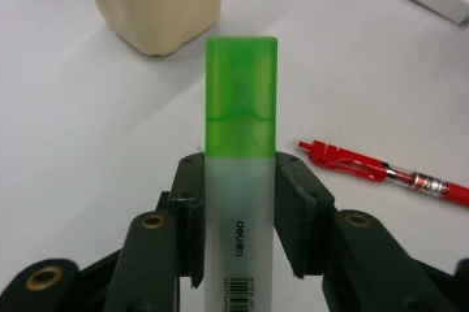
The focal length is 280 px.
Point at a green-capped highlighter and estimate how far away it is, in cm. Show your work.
Position in the image: (240, 79)
Edges: (205, 173), (274, 174)
Span in the image = sqrt((274 - 205)^2 + (174 - 173)^2) = 69 px
Actual span ≈ 2.1 cm
Distance from the camera = focal length * actual span / span in the image = 280 * 2.1 / 69 = 8.5 cm
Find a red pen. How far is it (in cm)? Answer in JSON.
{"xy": [328, 156], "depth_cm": 18.7}
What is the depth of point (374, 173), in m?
0.183
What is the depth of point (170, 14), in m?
0.193
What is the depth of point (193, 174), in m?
0.083
